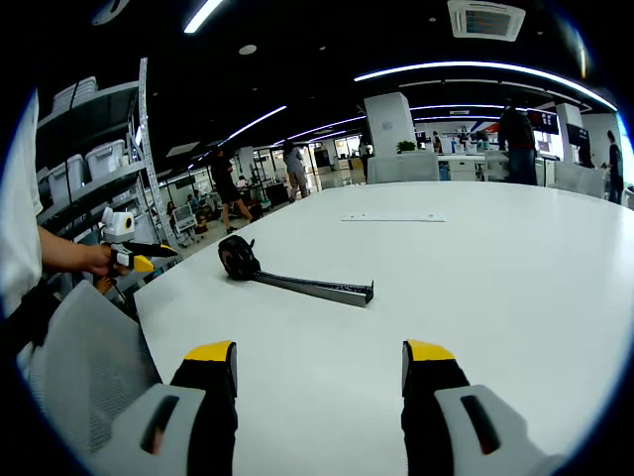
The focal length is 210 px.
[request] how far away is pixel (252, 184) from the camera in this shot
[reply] ~4991 millimeters
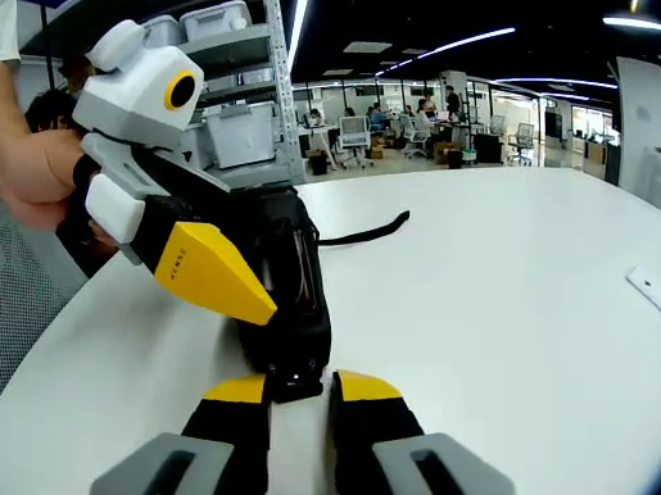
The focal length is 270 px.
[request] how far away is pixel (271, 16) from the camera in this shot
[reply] ~659 millimeters
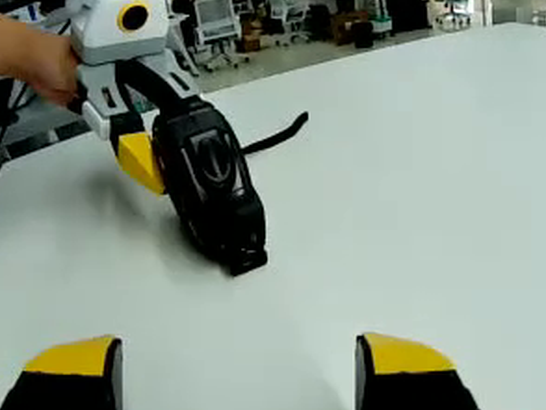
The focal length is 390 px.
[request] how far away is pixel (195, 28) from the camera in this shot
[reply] ~3681 millimeters
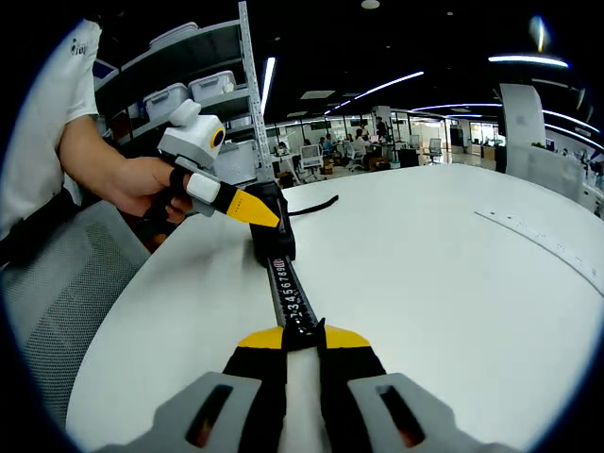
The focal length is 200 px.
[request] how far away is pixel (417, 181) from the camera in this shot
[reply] ~454 millimeters
